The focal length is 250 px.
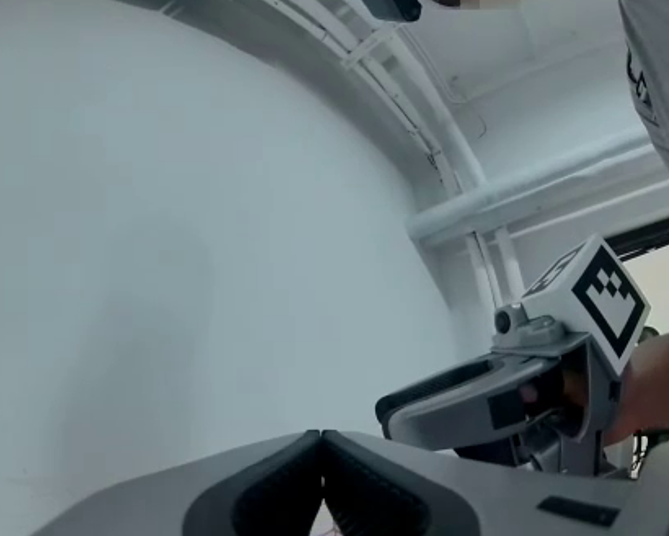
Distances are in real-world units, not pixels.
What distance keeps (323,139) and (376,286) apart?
2.306 ft

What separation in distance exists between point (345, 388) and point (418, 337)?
580 mm

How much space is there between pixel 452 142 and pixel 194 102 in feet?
4.461

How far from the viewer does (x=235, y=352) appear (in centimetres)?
47.4

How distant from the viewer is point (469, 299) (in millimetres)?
1521

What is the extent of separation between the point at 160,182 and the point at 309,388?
615mm

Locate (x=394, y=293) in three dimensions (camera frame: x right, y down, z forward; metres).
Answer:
(0.261, 0.107, 1.066)

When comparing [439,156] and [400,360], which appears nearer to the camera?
[400,360]

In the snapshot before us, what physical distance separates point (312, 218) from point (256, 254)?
0.929 feet

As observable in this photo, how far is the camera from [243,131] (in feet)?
2.429

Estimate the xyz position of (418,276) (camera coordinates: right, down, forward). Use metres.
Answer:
(0.462, 0.042, 1.333)

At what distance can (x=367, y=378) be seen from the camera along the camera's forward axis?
29.87 inches

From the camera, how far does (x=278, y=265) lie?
650 mm

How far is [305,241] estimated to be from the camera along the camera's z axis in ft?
2.513

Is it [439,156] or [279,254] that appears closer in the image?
[279,254]

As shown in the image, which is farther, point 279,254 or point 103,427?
point 279,254

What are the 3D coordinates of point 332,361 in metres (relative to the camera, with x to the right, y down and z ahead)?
(-0.005, 0.267, 0.668)

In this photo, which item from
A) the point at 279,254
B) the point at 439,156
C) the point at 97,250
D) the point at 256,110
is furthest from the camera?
the point at 439,156

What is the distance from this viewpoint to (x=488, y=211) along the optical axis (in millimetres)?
1268

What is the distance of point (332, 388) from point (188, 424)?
1.286 feet

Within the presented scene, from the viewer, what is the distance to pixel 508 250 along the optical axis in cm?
130.9

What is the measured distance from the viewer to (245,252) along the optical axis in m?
0.587

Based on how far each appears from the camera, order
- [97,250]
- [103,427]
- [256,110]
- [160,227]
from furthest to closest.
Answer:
1. [256,110]
2. [160,227]
3. [97,250]
4. [103,427]
